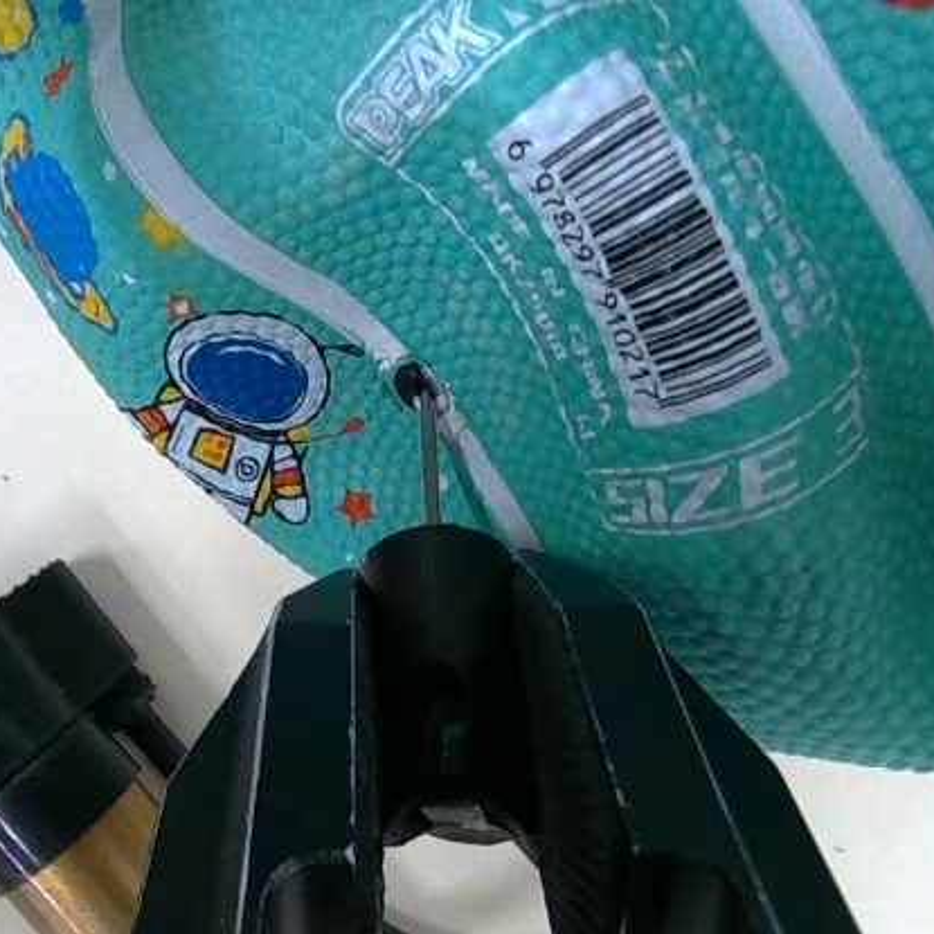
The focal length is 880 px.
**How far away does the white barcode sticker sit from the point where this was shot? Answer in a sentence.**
The range from the camera to the white barcode sticker is 7.9 centimeters.

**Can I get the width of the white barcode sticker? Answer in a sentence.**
In reality, the white barcode sticker is 1.4 centimeters wide.

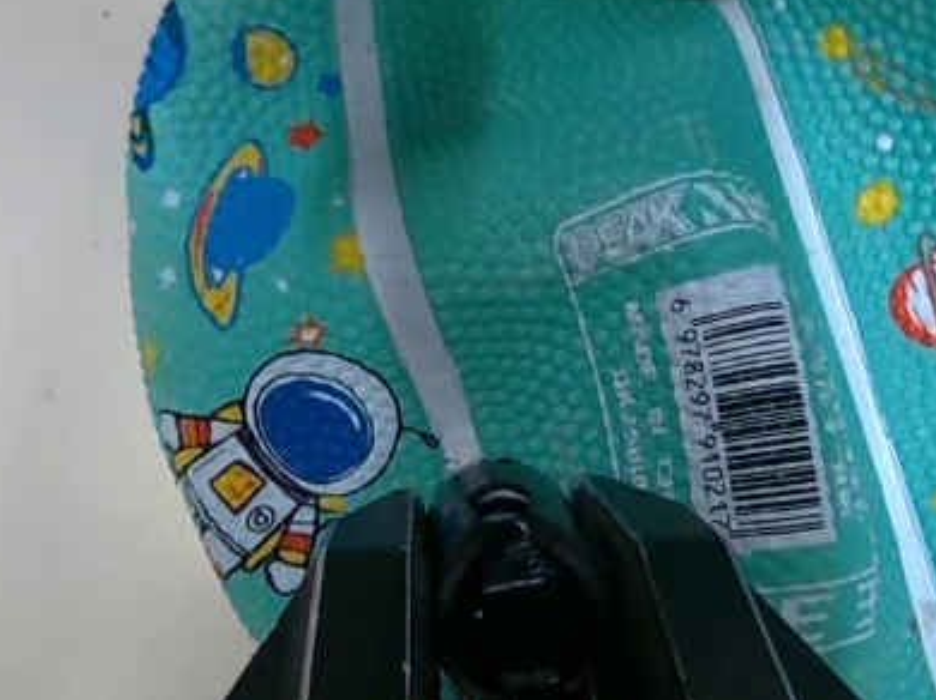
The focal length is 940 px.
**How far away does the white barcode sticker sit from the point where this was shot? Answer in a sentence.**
The range from the camera to the white barcode sticker is 10.7 centimeters.

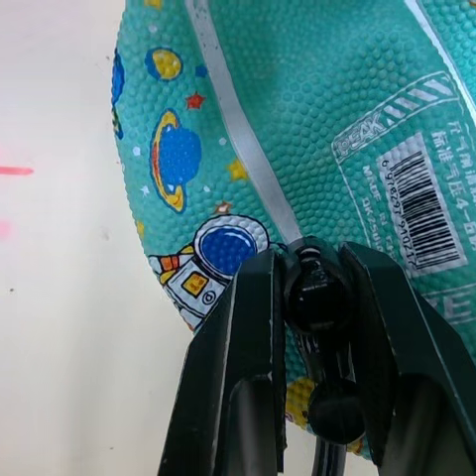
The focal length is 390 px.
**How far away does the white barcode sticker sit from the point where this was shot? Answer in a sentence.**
The range from the camera to the white barcode sticker is 8.8 centimeters.

